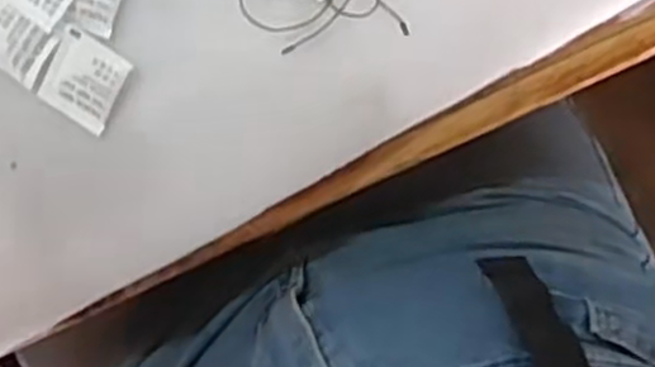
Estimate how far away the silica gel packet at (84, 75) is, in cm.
45.9
